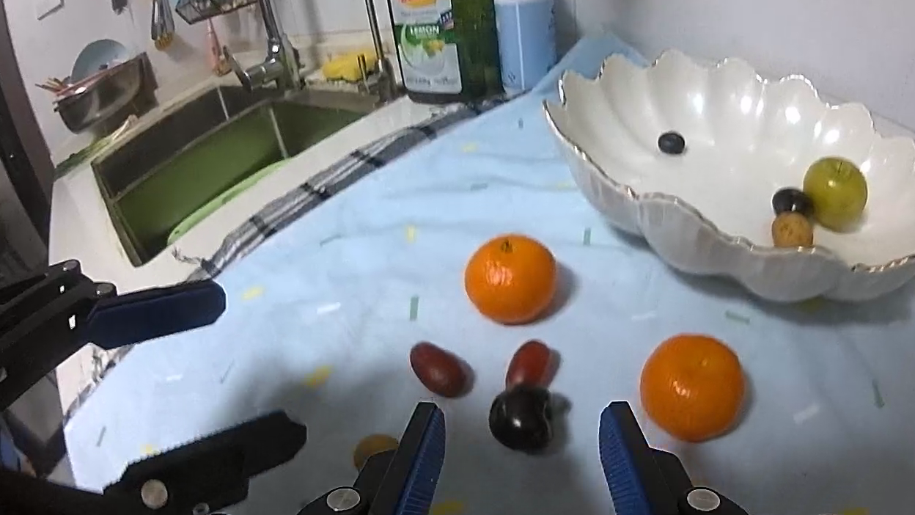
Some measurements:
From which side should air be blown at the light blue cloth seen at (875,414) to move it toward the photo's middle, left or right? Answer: right
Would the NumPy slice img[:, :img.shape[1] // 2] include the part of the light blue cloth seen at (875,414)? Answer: no
